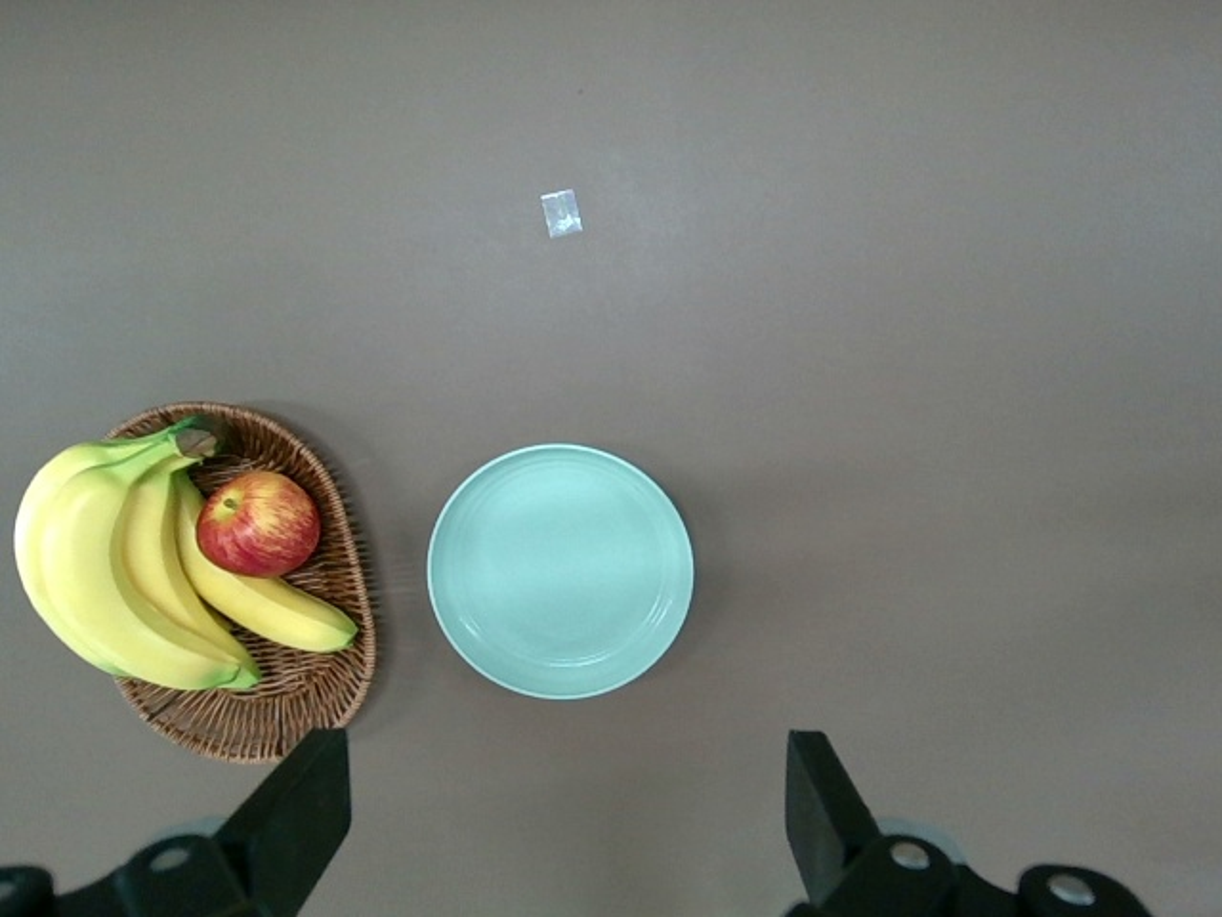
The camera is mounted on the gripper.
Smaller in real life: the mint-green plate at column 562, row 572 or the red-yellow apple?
red-yellow apple
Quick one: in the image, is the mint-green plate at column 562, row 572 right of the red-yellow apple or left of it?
right
